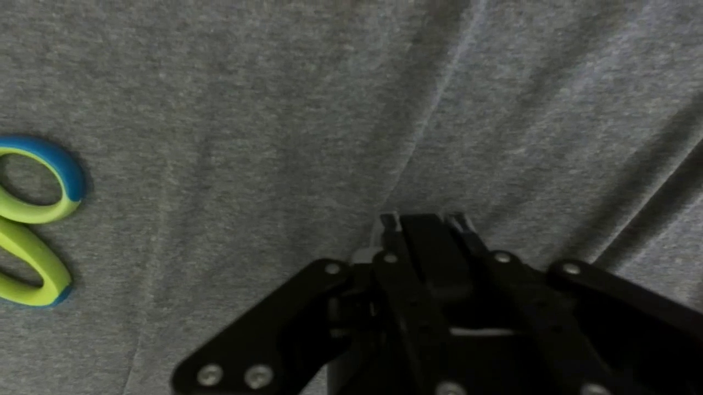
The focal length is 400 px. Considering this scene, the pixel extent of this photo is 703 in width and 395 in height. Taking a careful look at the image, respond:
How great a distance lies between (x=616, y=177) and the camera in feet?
0.673

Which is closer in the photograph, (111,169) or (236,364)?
(236,364)

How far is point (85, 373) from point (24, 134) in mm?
139

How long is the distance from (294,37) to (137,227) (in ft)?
0.396

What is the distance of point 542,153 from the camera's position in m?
0.198

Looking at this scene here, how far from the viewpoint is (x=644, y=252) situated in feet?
0.722

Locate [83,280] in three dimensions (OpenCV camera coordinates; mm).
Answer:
(-140, 43, 210)

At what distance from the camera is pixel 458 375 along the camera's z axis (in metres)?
0.072

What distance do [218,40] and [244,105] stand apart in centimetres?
2.8

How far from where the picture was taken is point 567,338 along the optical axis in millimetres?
85

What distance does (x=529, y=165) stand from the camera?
200mm

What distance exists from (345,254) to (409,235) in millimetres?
69

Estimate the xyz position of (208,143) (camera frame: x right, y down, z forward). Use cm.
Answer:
(-6.7, -2.6, 18.7)

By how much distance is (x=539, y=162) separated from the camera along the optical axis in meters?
0.200

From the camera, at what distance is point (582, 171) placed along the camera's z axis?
8.00 inches

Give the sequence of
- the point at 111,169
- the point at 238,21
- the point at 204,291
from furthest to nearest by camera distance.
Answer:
the point at 204,291, the point at 111,169, the point at 238,21

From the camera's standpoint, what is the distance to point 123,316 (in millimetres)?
219

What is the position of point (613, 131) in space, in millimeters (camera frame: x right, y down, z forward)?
(127, -33, 197)

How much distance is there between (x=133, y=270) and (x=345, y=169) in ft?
0.401

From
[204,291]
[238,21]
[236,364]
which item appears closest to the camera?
[236,364]

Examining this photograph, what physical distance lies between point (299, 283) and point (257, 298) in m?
0.118

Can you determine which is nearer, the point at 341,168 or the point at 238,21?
the point at 238,21

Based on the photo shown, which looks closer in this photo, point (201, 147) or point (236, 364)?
point (236, 364)
